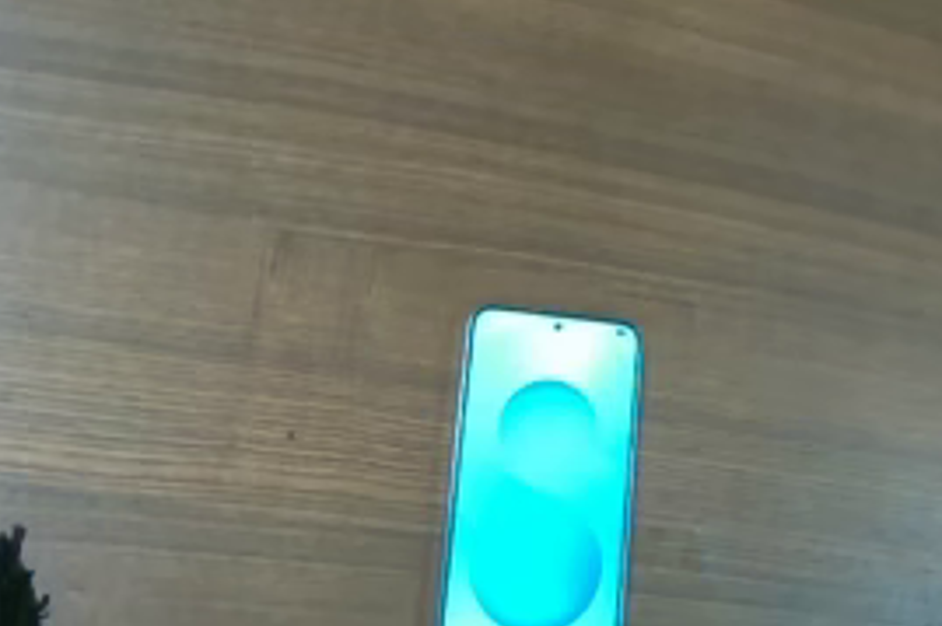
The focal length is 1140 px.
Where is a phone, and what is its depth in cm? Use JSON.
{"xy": [555, 365], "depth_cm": 44.3}
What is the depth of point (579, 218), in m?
0.466
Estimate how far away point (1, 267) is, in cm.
39.4
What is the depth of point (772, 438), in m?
0.476
